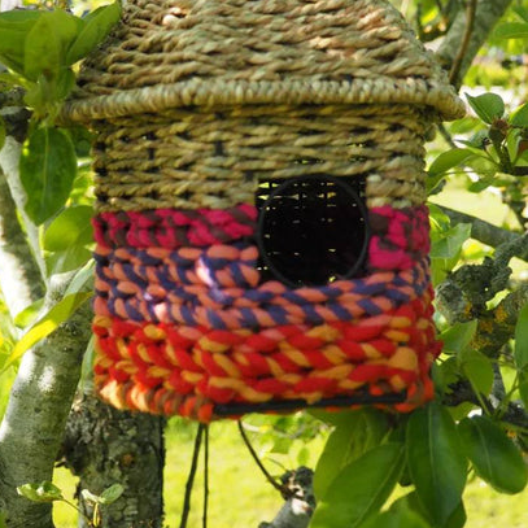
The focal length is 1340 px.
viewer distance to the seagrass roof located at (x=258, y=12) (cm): 53.7
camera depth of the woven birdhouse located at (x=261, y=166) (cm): 52.6
